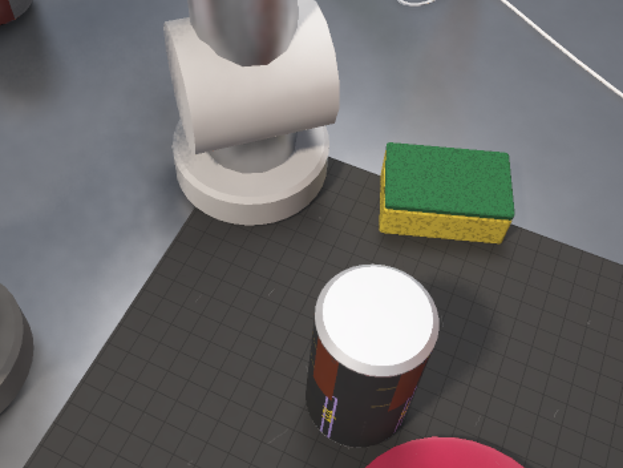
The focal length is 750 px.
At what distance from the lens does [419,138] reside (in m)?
0.63

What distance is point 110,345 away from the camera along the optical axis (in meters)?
0.51

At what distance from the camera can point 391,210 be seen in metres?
0.55

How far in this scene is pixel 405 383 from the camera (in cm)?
40.2

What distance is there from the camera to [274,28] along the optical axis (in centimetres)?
46.0

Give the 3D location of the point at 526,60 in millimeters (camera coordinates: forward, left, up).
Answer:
(688, -197, 159)

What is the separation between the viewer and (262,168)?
55.2 cm

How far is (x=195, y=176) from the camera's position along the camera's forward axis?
0.55 m

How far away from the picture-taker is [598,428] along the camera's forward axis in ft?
1.64

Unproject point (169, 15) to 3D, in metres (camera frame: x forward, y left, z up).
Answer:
(0.700, 0.136, 0.209)

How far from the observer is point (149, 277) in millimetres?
542
